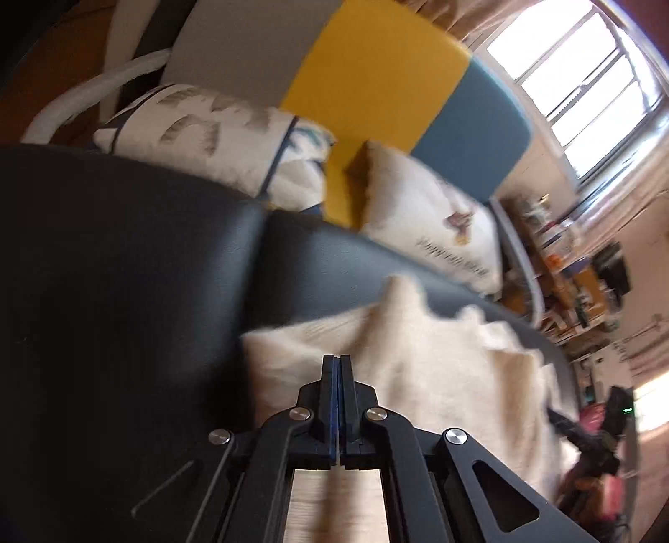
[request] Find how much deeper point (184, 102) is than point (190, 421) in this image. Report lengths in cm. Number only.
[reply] 22.6
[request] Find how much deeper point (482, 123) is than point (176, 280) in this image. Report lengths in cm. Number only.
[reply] 41.7
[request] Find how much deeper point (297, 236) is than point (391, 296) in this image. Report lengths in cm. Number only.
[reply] 2.9
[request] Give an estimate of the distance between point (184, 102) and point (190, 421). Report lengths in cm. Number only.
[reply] 53.8
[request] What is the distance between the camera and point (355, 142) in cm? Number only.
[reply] 61.4
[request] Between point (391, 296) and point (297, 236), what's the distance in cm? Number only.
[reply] 8.8
